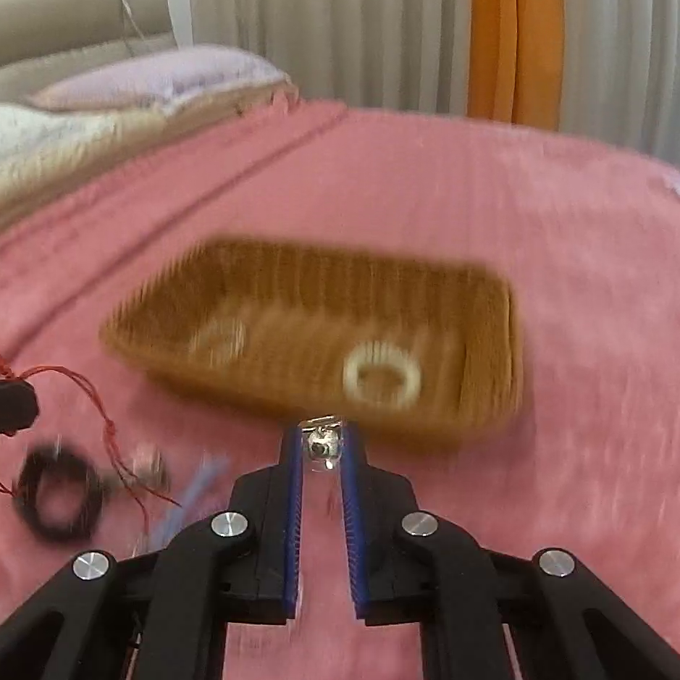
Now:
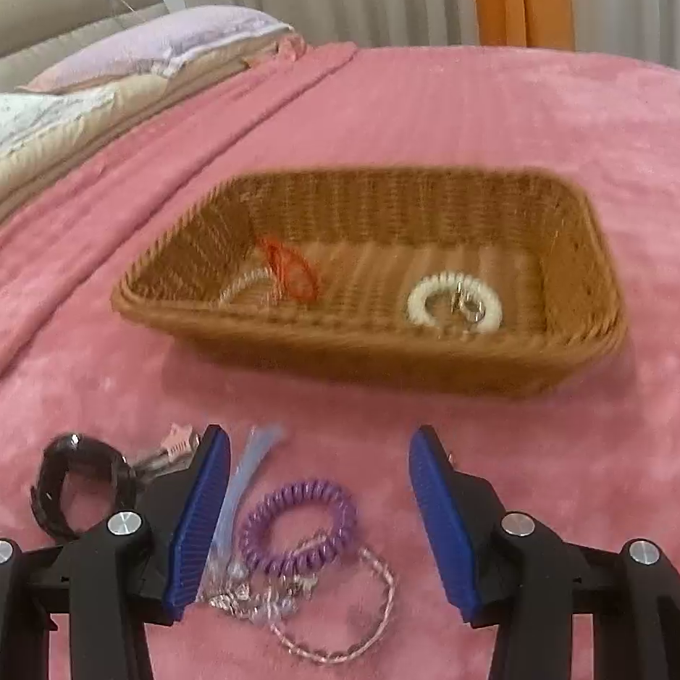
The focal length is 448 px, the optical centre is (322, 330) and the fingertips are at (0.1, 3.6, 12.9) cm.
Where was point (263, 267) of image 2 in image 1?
[229, 324]
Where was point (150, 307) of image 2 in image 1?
[130, 343]
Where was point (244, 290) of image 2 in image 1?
[210, 342]
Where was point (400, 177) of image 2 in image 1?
[356, 259]
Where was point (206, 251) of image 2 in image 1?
[182, 301]
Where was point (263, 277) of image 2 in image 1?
[227, 334]
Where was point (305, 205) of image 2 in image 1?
[271, 272]
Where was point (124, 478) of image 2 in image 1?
[95, 486]
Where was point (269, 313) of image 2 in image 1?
[228, 366]
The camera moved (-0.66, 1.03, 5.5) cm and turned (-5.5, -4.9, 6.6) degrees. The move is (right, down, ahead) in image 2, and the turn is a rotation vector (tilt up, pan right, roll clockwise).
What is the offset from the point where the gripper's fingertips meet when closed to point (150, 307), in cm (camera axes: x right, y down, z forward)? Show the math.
In image 1: (130, 343)
Lens distortion: too large to triangulate
Estimated depth ≈ 23.8 cm
Right of the camera ≈ -9.6 cm
Down from the camera ≈ -1.3 cm
Offset = (right, down, depth) − fingertips = (-9.6, -1.3, 23.8) − (0.1, 3.6, 12.9) = (-9.7, -4.9, 10.9) cm
Between the fingers? no
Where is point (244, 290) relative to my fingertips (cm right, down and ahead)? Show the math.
In image 1: (210, 342)
Lens distortion: too large to triangulate
Estimated depth ≈ 31.7 cm
Right of the camera = (x − centre x) × depth ÷ focal length = (244 − 322) × 31.7 ÷ 448 = -5.5 cm
Down from the camera = (y − centre y) × depth ÷ focal length = (290 − 330) × 31.7 ÷ 448 = -2.8 cm
Offset = (right, down, depth) − fingertips = (-5.5, -2.8, 31.7) − (0.1, 3.6, 12.9) = (-5.6, -6.4, 18.8) cm
Between the fingers? no
